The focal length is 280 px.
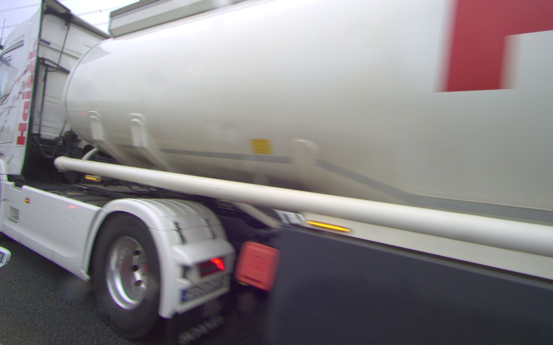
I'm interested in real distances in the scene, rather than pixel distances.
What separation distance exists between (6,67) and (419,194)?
6429 mm

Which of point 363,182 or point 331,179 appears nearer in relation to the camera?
point 363,182

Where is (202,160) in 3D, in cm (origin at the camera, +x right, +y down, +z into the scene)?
(-69, -18, 260)

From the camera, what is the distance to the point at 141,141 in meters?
2.85

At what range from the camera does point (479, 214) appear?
1.37 metres

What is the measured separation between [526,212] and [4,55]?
22.3 ft

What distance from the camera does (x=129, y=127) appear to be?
2781mm

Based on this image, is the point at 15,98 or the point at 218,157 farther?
the point at 15,98

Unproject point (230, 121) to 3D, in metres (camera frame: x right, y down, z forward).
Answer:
(-0.35, -0.42, 2.09)

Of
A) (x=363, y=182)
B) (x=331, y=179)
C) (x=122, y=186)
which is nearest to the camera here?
(x=363, y=182)

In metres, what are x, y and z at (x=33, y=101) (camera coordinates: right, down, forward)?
(-3.22, -1.01, 3.76)

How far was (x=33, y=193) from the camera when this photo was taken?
369 centimetres

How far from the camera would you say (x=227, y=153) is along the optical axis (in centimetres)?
226

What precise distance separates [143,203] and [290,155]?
2.67 m

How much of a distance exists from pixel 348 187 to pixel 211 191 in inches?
38.8

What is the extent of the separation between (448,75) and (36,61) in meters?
4.96

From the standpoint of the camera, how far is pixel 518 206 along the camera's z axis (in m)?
1.33

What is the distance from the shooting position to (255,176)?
2.37 meters

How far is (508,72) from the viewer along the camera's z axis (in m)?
1.16

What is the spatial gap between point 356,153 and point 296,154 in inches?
15.3

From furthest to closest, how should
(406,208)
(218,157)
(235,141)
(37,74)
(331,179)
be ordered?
1. (37,74)
2. (218,157)
3. (235,141)
4. (331,179)
5. (406,208)

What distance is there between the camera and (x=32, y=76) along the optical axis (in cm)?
386

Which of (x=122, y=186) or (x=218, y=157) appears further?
(x=122, y=186)
